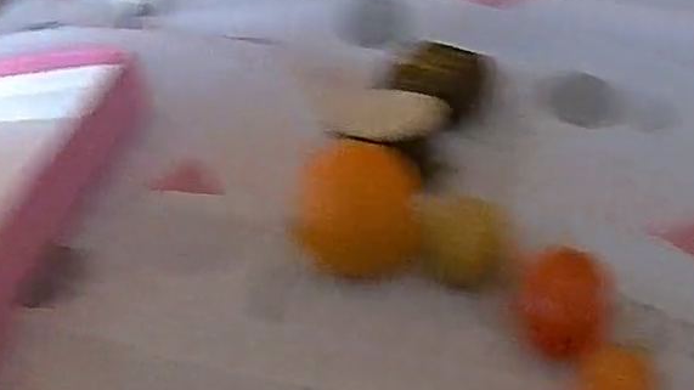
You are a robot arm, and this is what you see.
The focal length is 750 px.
<question>How wide does the small yellow fruit @ (464, 239) measure?
A. 2.4 cm
B. 5.0 cm
C. 0.5 cm
D. 1.1 cm</question>
<answer>A</answer>
<question>Estimate depth: the small yellow fruit @ (464, 239).
A. 21.8 cm
B. 10.4 cm</question>
<answer>A</answer>
